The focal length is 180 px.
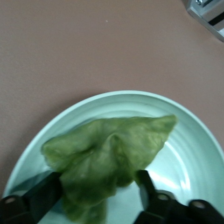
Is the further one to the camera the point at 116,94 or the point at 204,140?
the point at 204,140

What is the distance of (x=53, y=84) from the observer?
160 mm

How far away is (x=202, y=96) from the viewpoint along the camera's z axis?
0.24 meters

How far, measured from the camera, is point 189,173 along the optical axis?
19.2cm

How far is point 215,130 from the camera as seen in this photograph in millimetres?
241

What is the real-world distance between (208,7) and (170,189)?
241 millimetres

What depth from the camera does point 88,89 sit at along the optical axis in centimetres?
17.4

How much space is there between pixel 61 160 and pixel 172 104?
0.11 metres

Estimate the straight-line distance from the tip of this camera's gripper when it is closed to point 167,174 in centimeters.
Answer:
7.3

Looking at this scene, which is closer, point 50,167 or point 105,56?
point 50,167

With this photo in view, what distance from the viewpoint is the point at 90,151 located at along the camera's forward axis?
0.14m

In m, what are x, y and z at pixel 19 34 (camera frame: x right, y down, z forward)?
(-0.080, -0.066, 0.154)

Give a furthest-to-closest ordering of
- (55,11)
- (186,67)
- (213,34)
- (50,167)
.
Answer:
(213,34) > (186,67) > (55,11) > (50,167)

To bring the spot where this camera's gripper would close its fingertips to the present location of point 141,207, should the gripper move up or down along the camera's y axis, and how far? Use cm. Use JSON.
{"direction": "down", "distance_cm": 2.7}

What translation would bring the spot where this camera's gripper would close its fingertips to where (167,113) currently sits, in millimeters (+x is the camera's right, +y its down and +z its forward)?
(66, -63, 15)

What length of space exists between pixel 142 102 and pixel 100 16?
103mm

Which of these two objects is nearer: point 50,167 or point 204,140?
point 50,167

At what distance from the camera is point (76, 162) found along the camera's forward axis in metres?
0.14

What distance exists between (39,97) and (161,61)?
0.14 metres

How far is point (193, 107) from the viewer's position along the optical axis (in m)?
0.23

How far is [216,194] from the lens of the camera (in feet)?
0.63

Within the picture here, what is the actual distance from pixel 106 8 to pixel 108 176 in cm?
17.1

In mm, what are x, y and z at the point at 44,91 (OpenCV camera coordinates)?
(-58, -18, 156)

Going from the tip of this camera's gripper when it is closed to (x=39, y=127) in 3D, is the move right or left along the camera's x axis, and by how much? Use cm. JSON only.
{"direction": "left", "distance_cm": 4.9}

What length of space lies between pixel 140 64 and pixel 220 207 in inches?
7.04

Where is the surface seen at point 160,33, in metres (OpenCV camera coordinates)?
(0.061, -0.098, 0.226)

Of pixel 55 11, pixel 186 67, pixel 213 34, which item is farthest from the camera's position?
pixel 213 34
